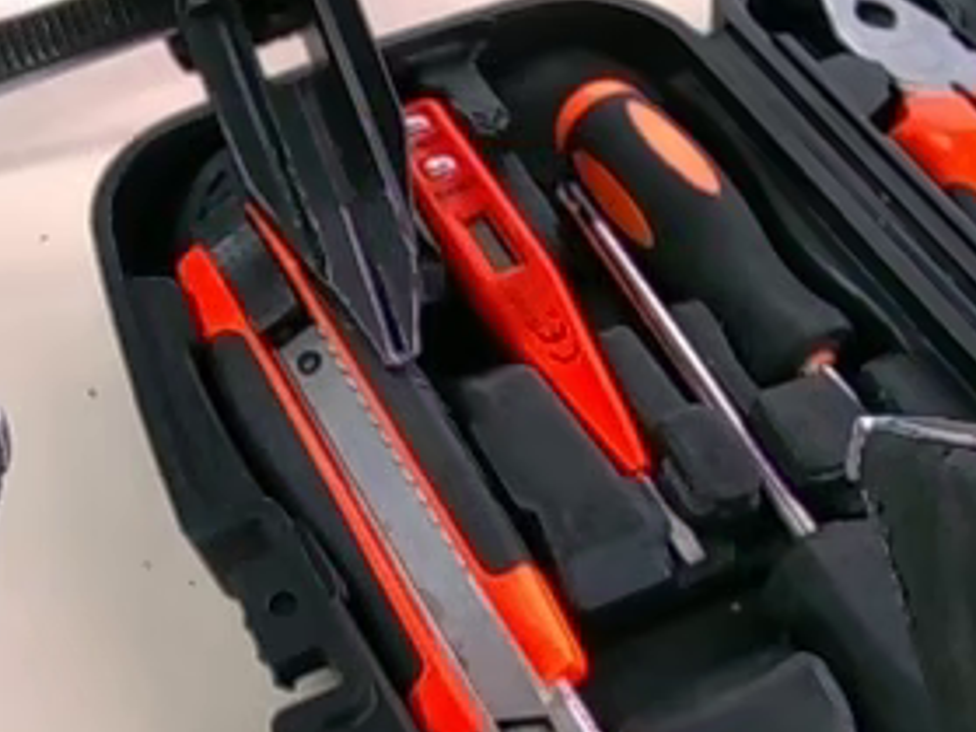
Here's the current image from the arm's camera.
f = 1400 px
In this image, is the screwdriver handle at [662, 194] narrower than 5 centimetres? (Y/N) Y
